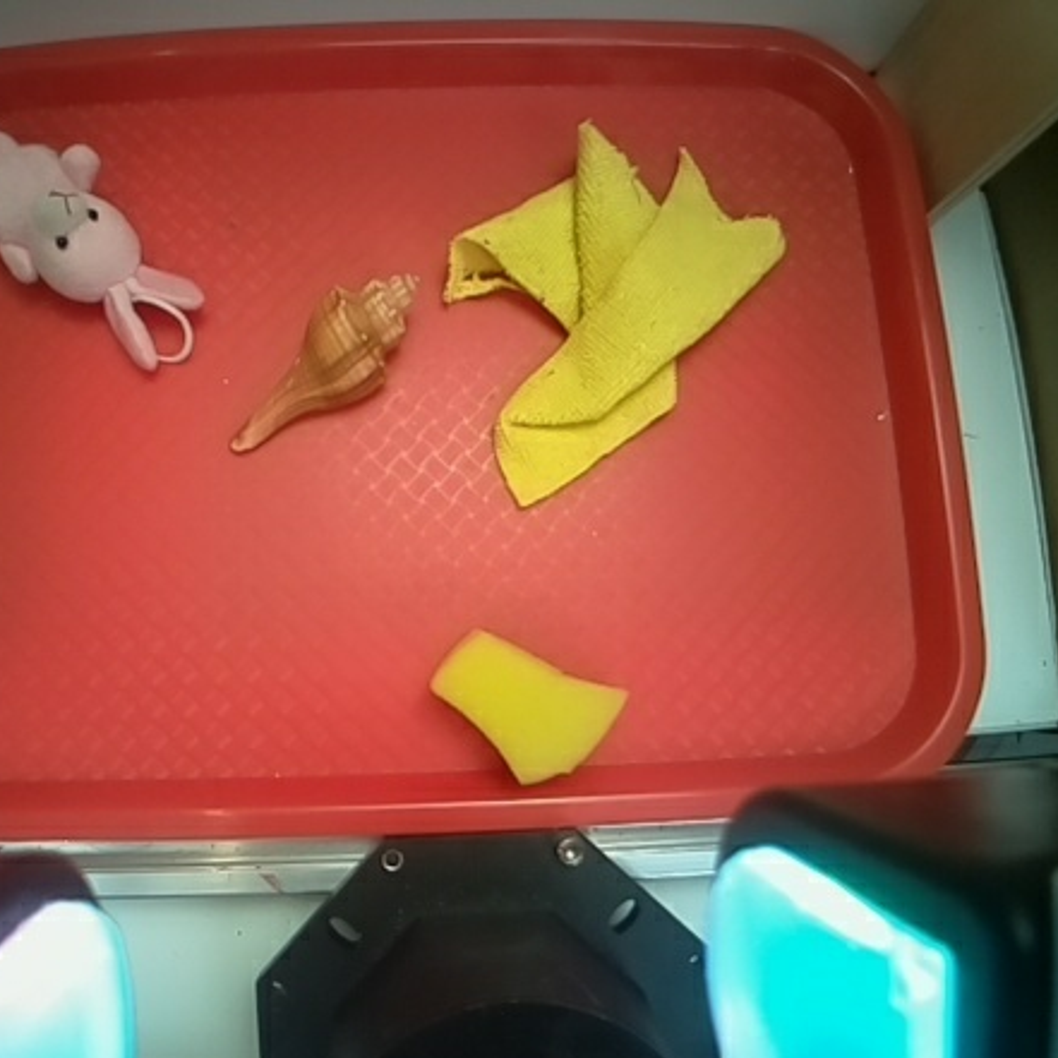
Please work out how wide the yellow sponge is. Reply in plain English. To fit around the yellow sponge, the fingers should spread 0.033 m.
What's the biggest dimension of the yellow sponge? Reply in plain English. Based on the photo, the length of the yellow sponge is estimated at 0.057 m.
Can you measure the crumpled yellow cloth at (620, 303) to the pink bunny at (53, 231)? Reply in plain English. The estimated distance from the pink bunny to the crumpled yellow cloth is 0.193 m.
If you measured straight from the yellow sponge at (524, 701) to the brown spiral shell at (329, 363) with a ruler, what would you get? Reply in plain English. The Euclidean distance from the yellow sponge to the brown spiral shell measures 0.128 m.
